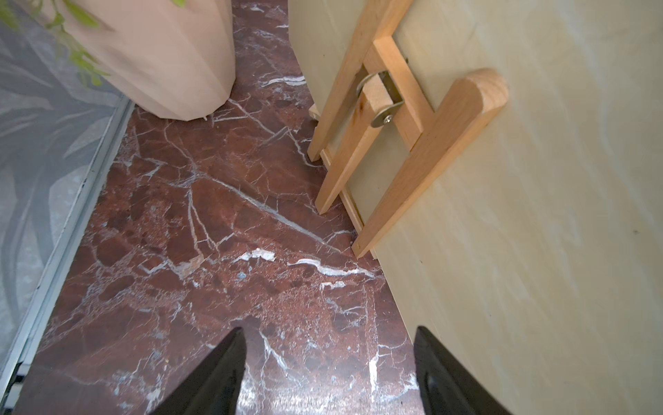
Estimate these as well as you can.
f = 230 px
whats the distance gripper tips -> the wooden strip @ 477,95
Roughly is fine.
Roughly 4 inches
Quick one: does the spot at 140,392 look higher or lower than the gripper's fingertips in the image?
Lower
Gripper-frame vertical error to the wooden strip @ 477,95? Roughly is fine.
3 inches up
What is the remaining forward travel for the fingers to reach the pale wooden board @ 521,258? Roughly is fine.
Roughly 1 inch
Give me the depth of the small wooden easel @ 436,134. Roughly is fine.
Roughly 5 inches
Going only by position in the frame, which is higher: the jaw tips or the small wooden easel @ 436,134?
The small wooden easel @ 436,134
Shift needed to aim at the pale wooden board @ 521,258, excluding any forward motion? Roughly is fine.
4 inches to the right, 1 inch up
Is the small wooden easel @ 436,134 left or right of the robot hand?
Right
